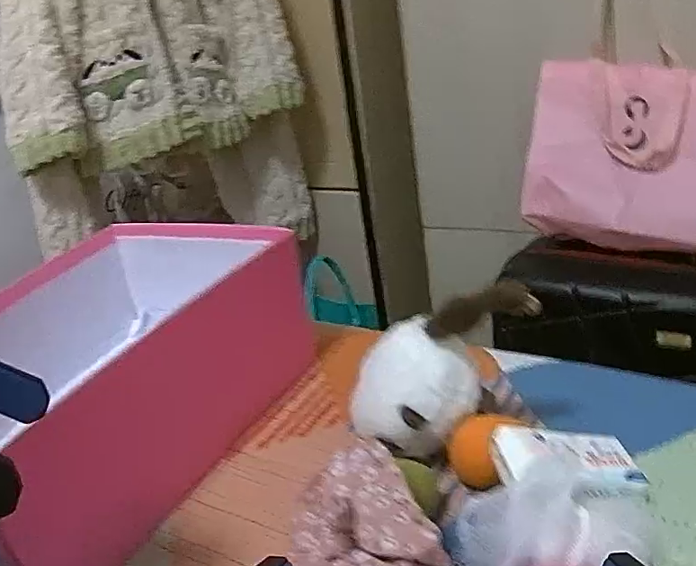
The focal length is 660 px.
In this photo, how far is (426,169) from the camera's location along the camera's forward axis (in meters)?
1.166

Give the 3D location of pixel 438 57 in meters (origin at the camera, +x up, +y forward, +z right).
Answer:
(0.381, 1.070, 0.138)

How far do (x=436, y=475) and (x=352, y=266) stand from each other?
1.111 meters

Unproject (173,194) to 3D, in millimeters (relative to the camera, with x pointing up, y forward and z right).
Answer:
(221, 1573, -420)

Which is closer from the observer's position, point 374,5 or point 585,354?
point 585,354

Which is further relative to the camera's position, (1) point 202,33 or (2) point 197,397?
(1) point 202,33

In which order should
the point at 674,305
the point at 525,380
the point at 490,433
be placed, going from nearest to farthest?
1. the point at 490,433
2. the point at 525,380
3. the point at 674,305

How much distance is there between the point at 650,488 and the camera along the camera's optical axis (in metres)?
0.332

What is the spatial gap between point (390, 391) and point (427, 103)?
845 millimetres

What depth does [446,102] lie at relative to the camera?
3.595 feet

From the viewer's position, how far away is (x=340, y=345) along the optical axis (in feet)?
1.758

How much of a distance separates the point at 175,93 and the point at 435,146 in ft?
1.500

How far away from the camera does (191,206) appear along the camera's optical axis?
1.574 m

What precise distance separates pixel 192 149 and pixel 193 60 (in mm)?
163

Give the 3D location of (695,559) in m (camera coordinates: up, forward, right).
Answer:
(-0.132, 0.278, 0.171)

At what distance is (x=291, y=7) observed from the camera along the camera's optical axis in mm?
1279

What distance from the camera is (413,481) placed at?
12.79 inches

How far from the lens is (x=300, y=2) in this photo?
126.3cm

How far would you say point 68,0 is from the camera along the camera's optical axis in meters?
0.946

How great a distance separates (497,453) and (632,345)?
0.616 m

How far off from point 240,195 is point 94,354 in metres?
0.856

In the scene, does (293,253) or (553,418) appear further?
(293,253)

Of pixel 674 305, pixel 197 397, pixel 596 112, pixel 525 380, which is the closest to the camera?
pixel 197 397
